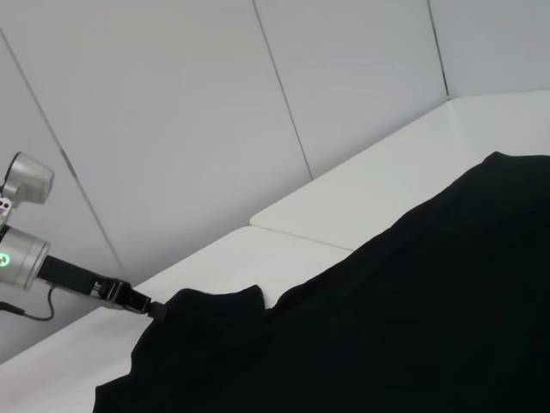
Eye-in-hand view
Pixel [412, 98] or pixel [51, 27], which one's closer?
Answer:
pixel [51, 27]
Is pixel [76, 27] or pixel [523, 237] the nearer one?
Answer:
pixel [523, 237]
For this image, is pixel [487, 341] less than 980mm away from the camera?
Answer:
yes
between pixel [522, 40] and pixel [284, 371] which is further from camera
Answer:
pixel [522, 40]
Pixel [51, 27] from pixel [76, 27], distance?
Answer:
32mm
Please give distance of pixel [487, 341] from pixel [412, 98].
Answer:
752mm
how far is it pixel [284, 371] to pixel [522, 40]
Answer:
776mm
